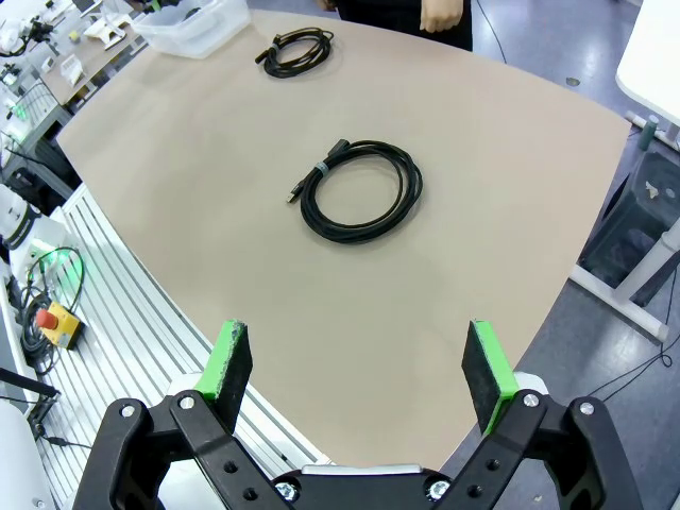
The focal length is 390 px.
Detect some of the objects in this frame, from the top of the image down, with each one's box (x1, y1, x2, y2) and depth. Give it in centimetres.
clear plastic bin: [132, 0, 251, 58]; 67.4 cm
coiled black cable: [255, 28, 334, 79]; 63.1 cm
coiled black cable: [288, 140, 423, 243]; 45.0 cm
coiled black cable: [20, 246, 85, 375]; 68.0 cm
yellow emergency stop box: [40, 302, 82, 348]; 65.0 cm

